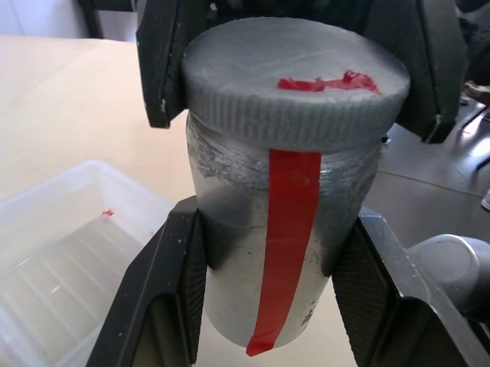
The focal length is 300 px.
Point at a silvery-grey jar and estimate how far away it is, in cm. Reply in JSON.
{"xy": [229, 290], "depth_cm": 8.4}
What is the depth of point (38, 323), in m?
0.16
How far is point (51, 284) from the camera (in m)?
0.18
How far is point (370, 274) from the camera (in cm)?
6.4
